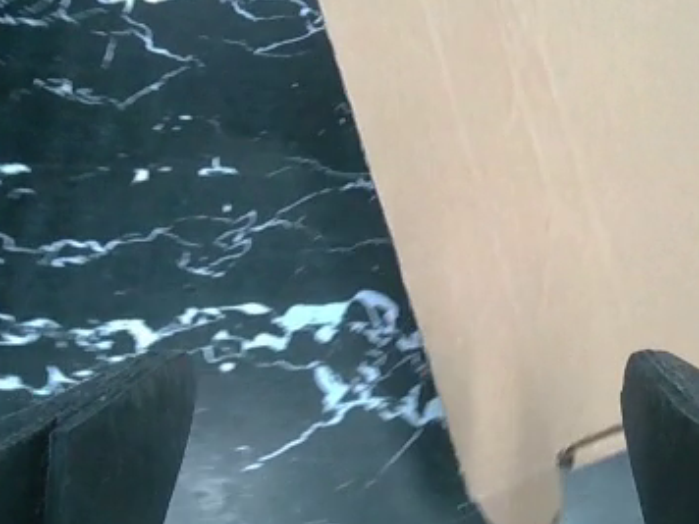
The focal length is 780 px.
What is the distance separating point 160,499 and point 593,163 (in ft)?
0.51

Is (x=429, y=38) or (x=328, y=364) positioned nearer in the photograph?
(x=429, y=38)

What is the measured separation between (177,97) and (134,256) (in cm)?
8.0

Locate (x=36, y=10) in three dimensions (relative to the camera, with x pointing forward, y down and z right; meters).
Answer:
(0.399, -0.122, -0.151)

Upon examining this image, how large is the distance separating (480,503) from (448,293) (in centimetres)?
5.8

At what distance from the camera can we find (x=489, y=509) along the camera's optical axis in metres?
0.21

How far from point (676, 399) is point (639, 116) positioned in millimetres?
139

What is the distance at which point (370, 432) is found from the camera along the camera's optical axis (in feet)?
1.04

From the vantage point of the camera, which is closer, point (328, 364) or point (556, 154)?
point (556, 154)

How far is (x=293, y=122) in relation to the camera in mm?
367

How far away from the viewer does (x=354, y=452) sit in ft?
1.04

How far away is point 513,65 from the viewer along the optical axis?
0.22 metres

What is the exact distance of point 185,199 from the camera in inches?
14.13

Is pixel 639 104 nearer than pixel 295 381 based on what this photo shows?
Yes

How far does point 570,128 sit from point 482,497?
0.360 feet

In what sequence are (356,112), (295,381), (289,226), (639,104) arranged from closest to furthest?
(356,112) → (639,104) → (295,381) → (289,226)

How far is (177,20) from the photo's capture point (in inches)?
15.35

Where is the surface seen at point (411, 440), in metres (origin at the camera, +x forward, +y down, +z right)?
(0.315, 0.073, 0.026)

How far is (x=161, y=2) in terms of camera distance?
39.4cm

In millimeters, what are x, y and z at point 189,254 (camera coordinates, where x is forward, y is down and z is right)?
(350, -3, -69)

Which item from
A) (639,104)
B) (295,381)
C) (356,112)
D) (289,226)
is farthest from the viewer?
(289,226)

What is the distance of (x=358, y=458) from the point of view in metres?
0.32
